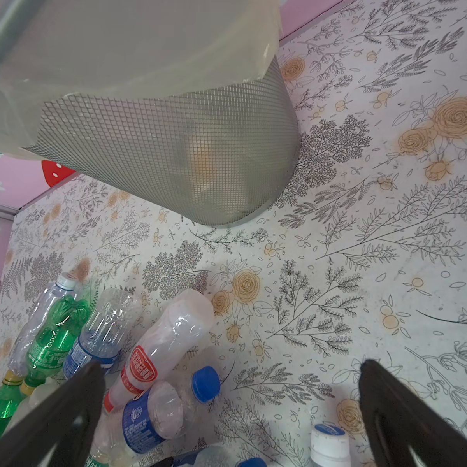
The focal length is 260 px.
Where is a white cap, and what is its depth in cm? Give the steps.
Position in the image: (330, 441)
Edge pixels: (310, 445), (349, 445)
Size in the image = 349 - 310 = 39 px
Real size ≈ 3.0 cm
Distance = focal length * real size / size in the image = 260 * 3.0 / 39 = 20.0 cm
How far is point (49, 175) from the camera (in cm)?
69.9
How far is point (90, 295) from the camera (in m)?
0.491
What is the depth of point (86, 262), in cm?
52.7
